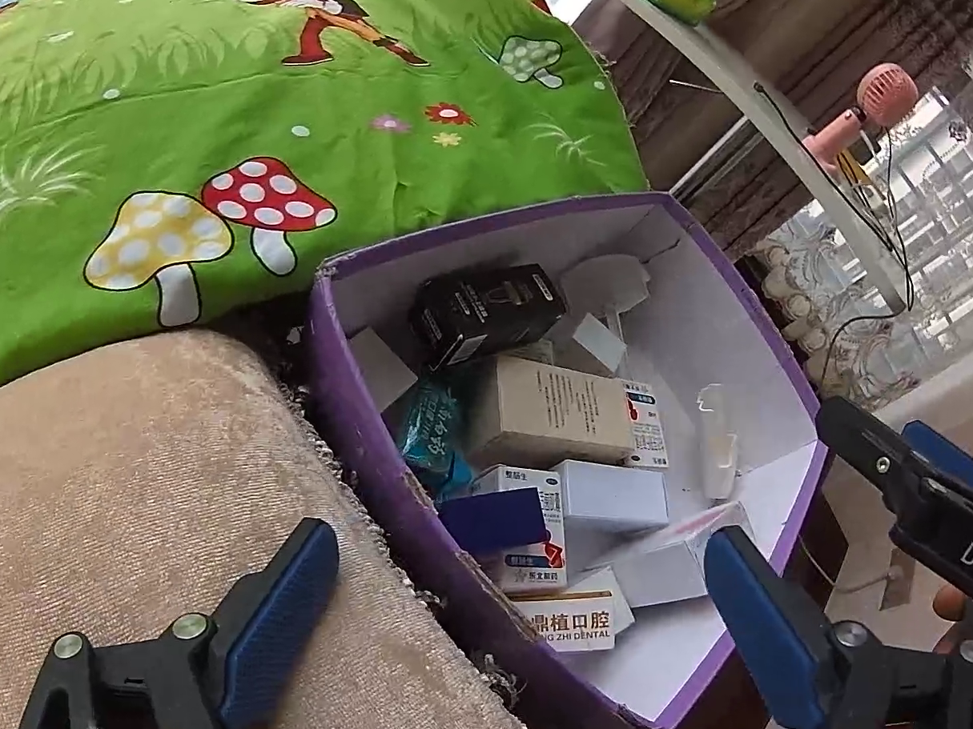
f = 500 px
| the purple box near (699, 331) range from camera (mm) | 399 |
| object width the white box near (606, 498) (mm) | 42 |
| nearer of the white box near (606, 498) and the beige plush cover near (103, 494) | beige plush cover |
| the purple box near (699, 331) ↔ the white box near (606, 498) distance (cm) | 18.7 |
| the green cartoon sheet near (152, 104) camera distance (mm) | 174 |
